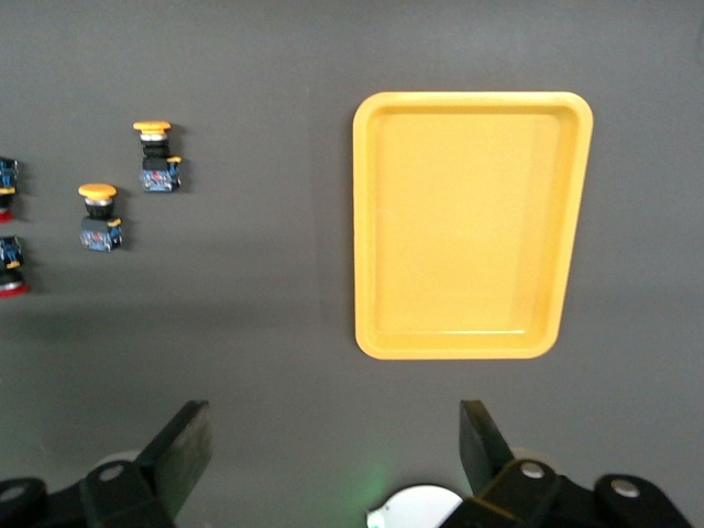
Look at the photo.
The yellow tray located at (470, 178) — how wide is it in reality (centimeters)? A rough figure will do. 26 centimeters
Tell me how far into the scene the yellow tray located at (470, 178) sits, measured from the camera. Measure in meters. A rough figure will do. 0.52 meters
